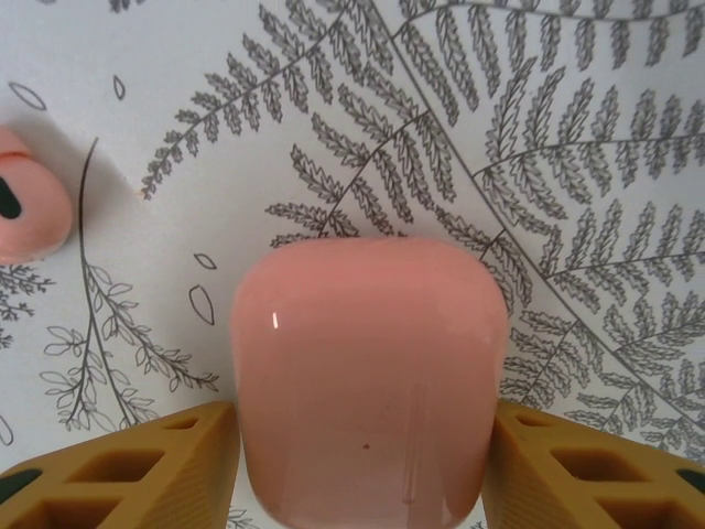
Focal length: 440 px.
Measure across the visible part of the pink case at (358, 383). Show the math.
Actual span: about 4.3 cm
Opposite edges: (236, 383), (499, 383)
Apparent span = 499 - 236 = 263 px
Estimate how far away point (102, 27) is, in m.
0.064
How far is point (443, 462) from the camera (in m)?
0.072
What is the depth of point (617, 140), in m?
0.070
